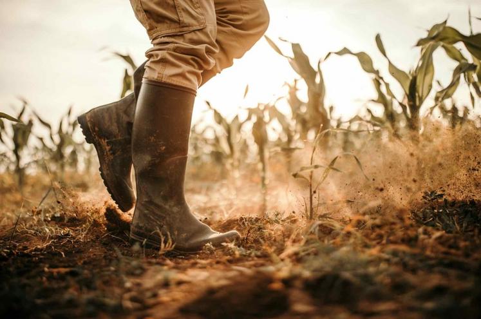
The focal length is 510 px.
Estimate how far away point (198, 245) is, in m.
1.169
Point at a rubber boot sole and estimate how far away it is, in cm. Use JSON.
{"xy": [101, 158], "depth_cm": 127.6}
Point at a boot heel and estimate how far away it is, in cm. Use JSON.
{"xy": [143, 241], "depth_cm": 118.1}
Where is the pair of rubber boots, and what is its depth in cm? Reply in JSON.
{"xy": [150, 163], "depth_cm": 117.3}
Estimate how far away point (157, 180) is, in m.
1.188
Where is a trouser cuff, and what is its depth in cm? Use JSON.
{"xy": [170, 86], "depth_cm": 114.8}
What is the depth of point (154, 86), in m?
1.150
